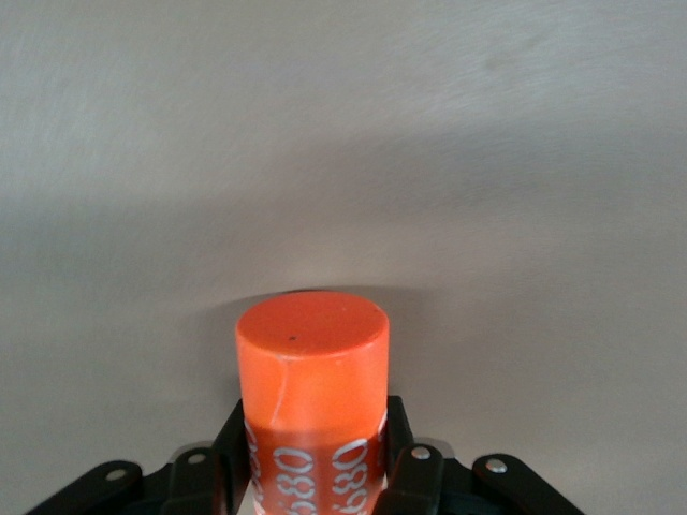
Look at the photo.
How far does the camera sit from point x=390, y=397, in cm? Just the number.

15.6

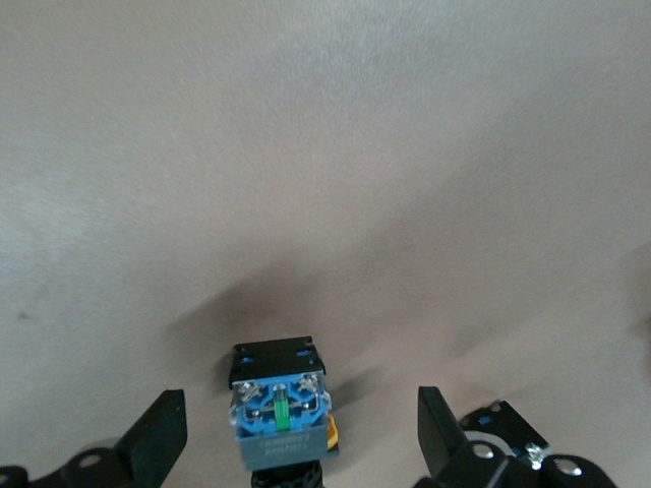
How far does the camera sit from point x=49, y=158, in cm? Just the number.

13.4

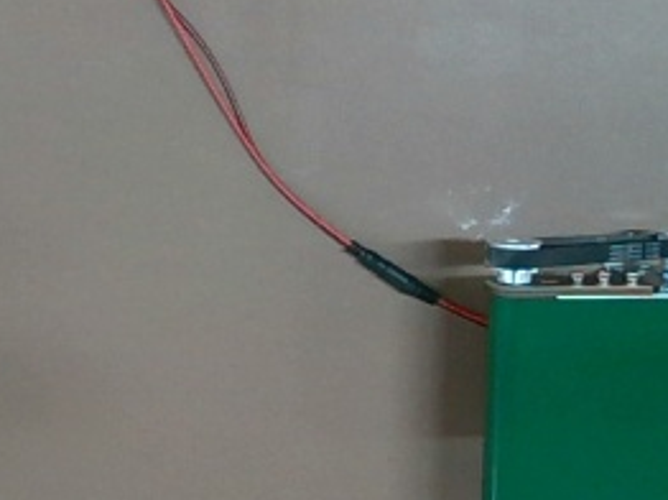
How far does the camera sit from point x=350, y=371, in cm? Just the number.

58.9

